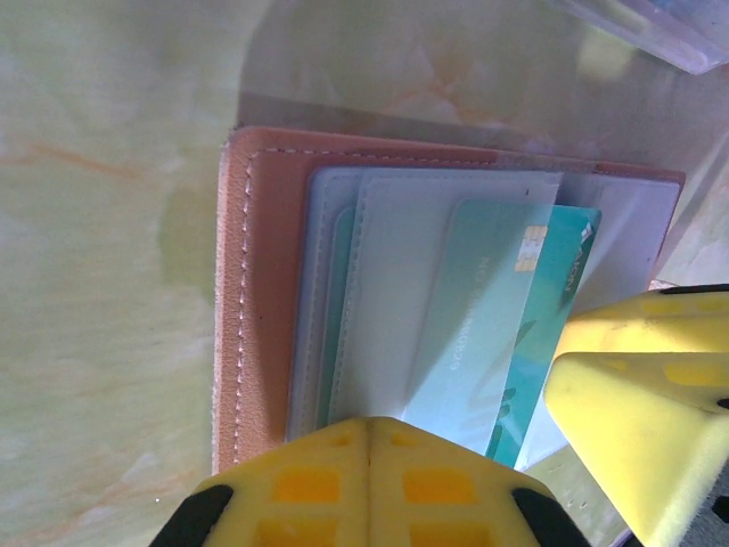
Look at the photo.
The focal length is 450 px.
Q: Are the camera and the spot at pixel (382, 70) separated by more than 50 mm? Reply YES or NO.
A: YES
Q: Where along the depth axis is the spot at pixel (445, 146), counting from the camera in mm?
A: 90
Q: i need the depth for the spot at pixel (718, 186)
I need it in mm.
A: 191
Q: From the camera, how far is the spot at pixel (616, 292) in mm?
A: 150
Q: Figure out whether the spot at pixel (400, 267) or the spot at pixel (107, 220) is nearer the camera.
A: spot at pixel (107, 220)
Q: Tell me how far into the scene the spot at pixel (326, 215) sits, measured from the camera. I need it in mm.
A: 70
